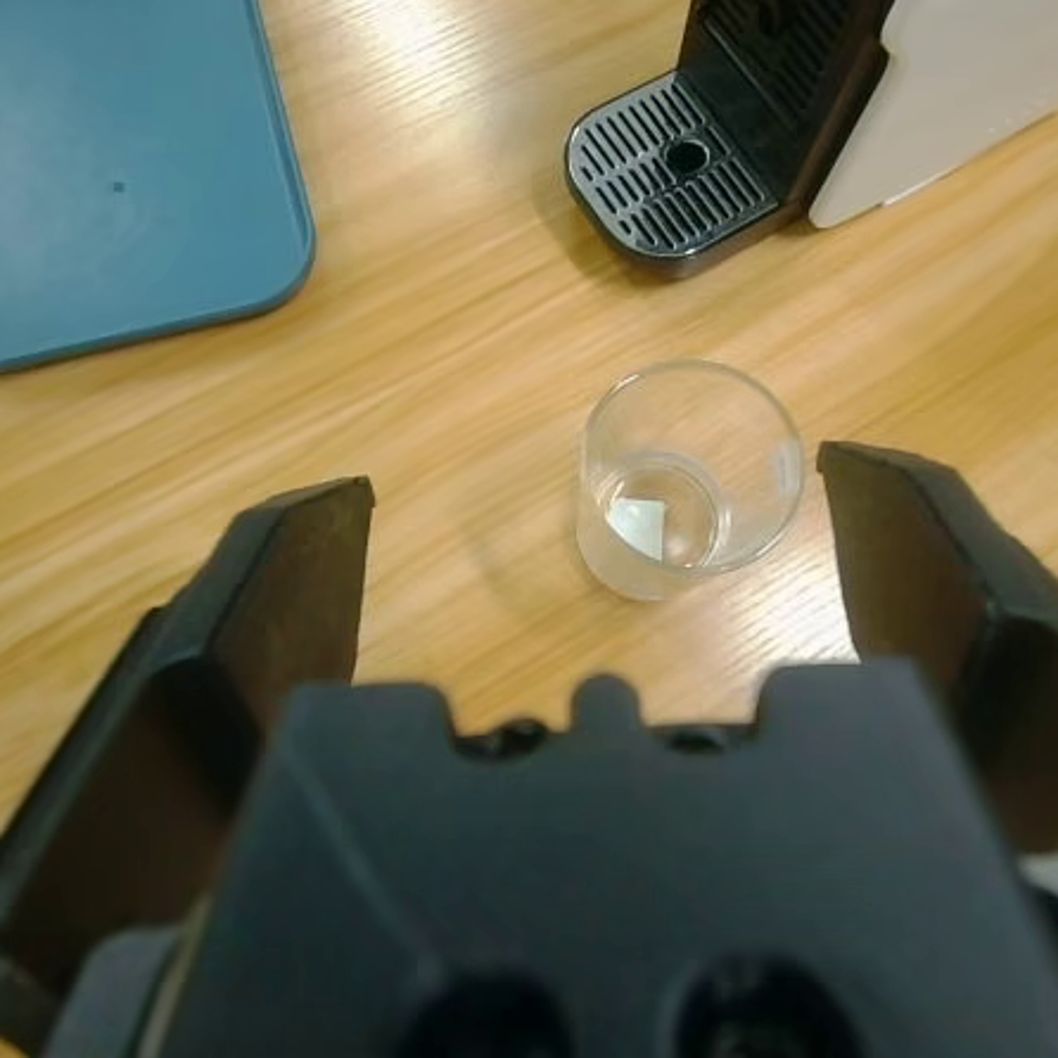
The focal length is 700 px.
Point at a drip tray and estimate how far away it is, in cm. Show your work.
Location: (660, 179)
Edge pixels: (606, 106), (714, 247)
Span in the image = sqrt((714 - 606)**2 + (247 - 106)**2) = 178 px
Actual span ~ 8.3 cm
Depth = focal length * actual span / span in the image = 700 * 8.3 / 178 = 32.6 cm
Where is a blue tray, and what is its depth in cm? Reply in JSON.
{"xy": [98, 174], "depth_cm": 31.4}
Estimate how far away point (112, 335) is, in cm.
28.7
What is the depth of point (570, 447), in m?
0.30
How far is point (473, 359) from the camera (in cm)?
30.9
